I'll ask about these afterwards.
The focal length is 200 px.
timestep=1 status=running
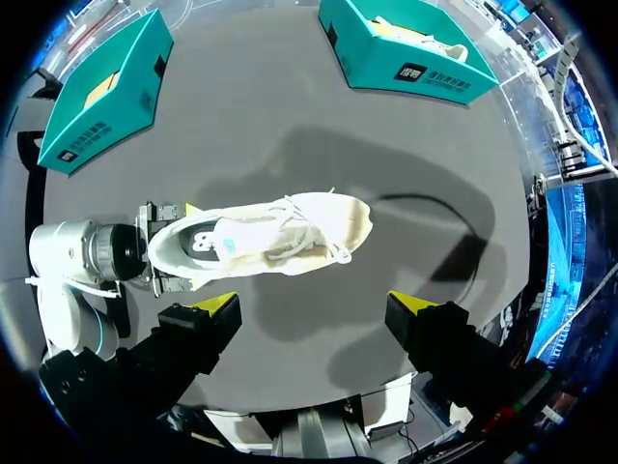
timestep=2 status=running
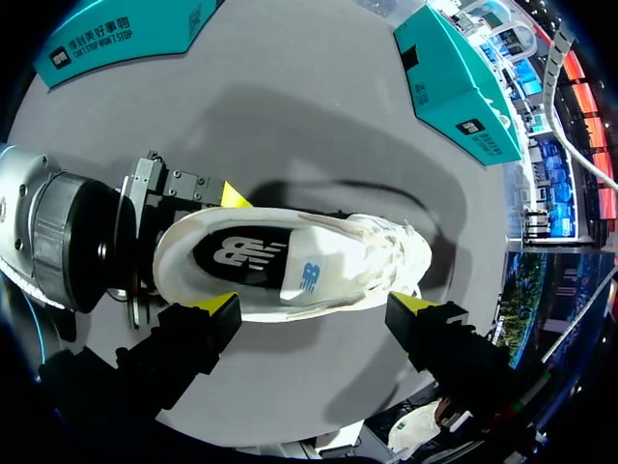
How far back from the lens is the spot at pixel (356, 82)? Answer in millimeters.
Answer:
around 265 mm
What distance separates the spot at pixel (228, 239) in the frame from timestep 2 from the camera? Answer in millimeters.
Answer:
around 155 mm
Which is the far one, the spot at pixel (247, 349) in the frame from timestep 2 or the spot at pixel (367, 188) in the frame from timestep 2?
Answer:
the spot at pixel (367, 188) in the frame from timestep 2
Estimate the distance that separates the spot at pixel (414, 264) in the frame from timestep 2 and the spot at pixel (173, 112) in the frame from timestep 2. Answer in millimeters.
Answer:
around 321 mm
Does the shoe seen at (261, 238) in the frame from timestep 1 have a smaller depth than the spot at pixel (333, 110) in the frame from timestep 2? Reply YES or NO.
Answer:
YES
